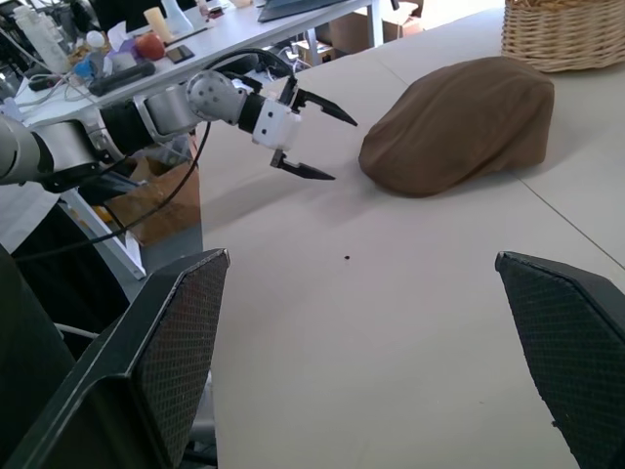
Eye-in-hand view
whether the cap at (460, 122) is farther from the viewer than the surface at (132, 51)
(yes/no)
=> No
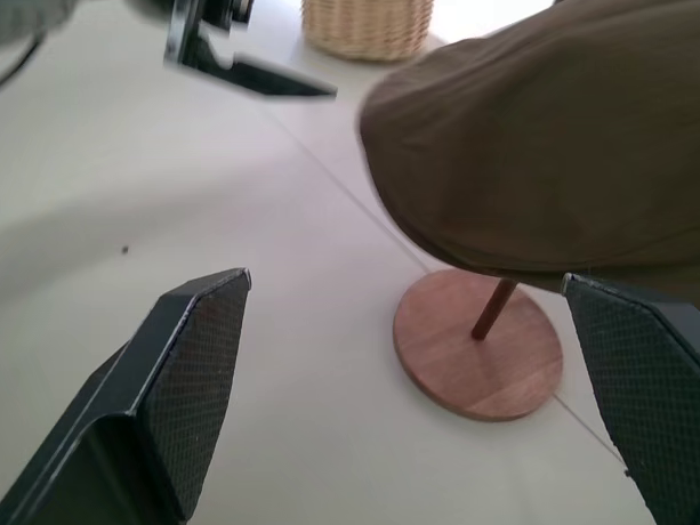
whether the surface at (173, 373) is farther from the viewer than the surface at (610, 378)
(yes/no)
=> No
